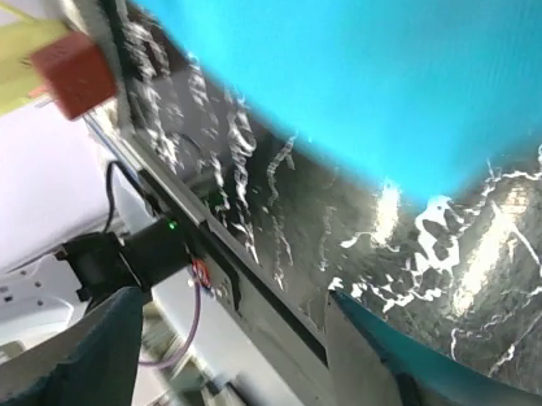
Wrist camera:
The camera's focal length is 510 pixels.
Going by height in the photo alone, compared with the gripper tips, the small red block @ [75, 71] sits higher.
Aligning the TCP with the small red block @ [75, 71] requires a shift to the left.
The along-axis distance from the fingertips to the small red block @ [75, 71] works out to 33 cm.
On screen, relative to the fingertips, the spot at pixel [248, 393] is lower.
